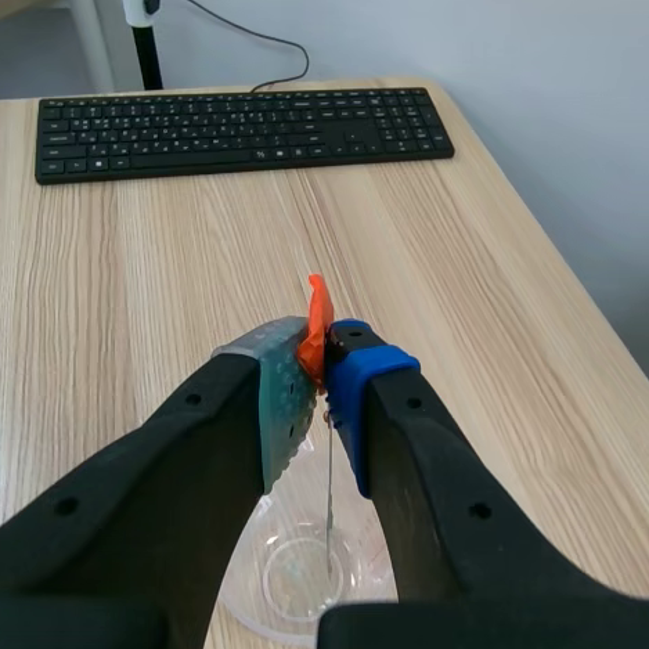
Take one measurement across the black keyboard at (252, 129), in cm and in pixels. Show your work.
Physical size ≈ 41.1 cm
Opposite edges: (38, 142), (439, 119)
Size in pixels = √((439 - 38)² + (142 - 119)²) = 402 px
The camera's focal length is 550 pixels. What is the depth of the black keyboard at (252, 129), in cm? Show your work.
Distance = focal length · physical size / size in pixels = 550 · 41.1 / 402 = 56.2 cm
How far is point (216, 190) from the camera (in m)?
0.52
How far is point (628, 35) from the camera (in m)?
0.57
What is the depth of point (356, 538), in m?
0.34
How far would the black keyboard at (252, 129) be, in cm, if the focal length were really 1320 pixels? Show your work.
Distance = focal length · physical size / size in pixels = 1320 · 41.1 / 402 = 135.0 cm
